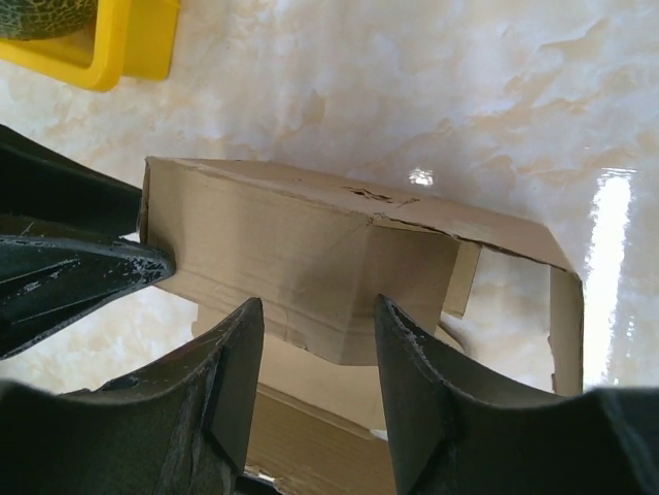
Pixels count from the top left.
Would tapping the yellow tray at (129,41) from the right move it closer to the middle of the image? -> No.
In the picture, is moving to the green netted melon at (26,20) from the centre a move away from or towards the right edge? -> Away from.
Which image half, right or left, should the arm drop a lid in so it shares a side with the part of the yellow tray at (129,41)? -> Left.
